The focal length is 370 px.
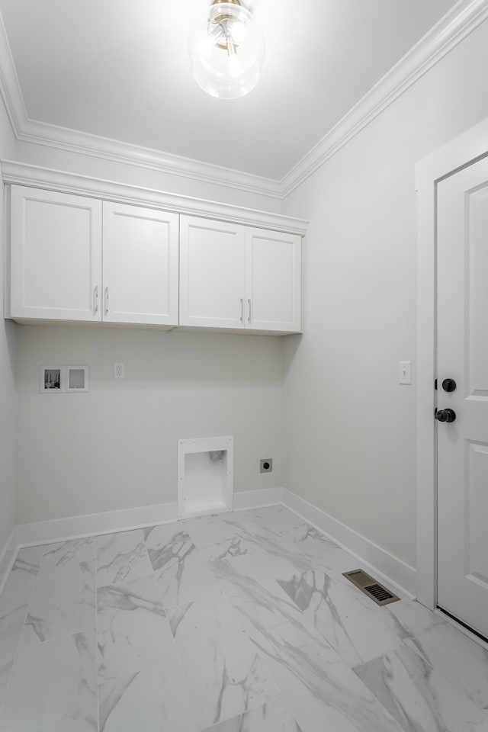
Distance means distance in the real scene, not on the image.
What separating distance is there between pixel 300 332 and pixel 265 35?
5.60ft

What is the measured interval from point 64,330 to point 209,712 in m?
2.11

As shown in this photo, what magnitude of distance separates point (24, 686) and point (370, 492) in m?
1.77

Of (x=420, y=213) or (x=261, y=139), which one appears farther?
(x=261, y=139)

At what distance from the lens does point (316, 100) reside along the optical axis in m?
2.12

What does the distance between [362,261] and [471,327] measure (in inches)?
31.9

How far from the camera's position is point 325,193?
2574 millimetres

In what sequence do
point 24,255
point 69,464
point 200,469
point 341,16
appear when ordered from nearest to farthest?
1. point 341,16
2. point 24,255
3. point 69,464
4. point 200,469

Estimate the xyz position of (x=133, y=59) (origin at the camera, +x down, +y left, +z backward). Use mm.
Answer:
(-1516, 544, -1837)

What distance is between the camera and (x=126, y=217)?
90.2 inches

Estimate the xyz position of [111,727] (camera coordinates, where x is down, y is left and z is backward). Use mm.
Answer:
(1145, 419, -1177)

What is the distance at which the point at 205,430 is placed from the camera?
285 centimetres

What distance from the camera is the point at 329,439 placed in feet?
8.29

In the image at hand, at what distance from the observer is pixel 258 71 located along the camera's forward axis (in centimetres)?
160

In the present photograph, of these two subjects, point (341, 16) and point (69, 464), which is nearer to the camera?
point (341, 16)

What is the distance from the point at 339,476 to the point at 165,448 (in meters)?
1.24

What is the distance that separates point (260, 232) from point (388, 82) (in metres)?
1.10

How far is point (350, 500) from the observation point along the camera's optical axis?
7.58 feet

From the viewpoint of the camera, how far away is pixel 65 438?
2.44m

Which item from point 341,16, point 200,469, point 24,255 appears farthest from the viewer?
point 200,469

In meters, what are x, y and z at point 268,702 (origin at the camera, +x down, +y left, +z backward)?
(1.15, -0.08, -1.27)

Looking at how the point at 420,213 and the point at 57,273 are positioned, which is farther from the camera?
the point at 57,273

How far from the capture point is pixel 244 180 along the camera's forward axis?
9.73 ft
